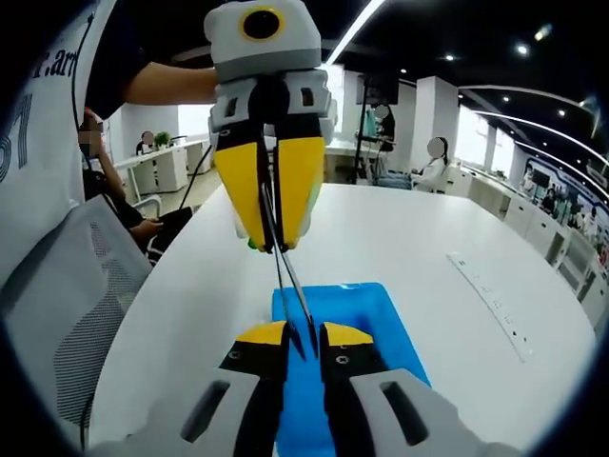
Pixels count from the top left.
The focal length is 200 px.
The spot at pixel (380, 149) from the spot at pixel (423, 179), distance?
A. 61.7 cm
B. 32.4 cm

A

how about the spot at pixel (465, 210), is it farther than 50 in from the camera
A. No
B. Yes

A

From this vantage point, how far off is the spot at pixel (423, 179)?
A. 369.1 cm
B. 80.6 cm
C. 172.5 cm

C

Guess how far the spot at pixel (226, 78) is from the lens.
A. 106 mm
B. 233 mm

A

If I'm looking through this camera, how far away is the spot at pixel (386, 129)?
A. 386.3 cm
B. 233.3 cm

B

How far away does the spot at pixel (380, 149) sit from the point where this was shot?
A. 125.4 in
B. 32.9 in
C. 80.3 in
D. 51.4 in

C

